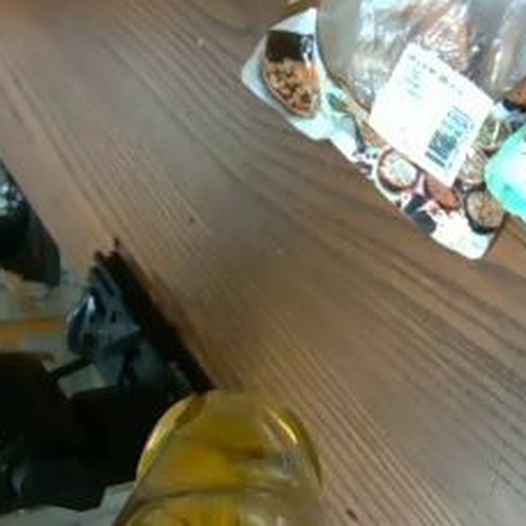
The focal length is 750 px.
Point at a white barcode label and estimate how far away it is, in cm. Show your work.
Pixel: (432, 107)
Opposite edges: (405, 153), (455, 73)
Span in pixels = sqrt((455 - 405)**2 + (153 - 73)**2) = 94 px
Physical span ~ 3.7 cm
Depth = focal length * physical span / span in pixels = 750 * 3.7 / 94 = 29.5 cm
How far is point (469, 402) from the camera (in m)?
0.34
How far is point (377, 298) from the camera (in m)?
0.38
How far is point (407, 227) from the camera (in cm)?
35.8
